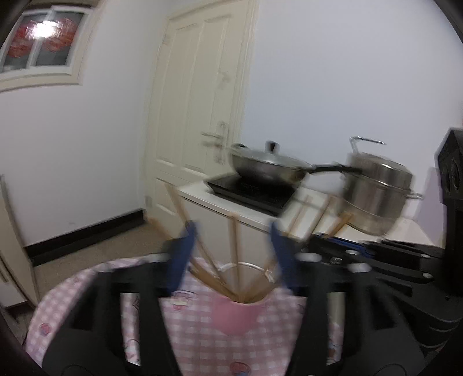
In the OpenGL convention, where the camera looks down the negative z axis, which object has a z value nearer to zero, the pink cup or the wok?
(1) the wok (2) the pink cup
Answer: (2) the pink cup
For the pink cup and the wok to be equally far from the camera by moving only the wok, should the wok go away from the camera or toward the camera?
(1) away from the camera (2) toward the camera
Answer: (2) toward the camera
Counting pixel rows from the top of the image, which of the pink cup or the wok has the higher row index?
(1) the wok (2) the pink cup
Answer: (2) the pink cup
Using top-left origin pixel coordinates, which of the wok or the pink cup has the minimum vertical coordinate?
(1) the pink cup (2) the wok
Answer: (2) the wok
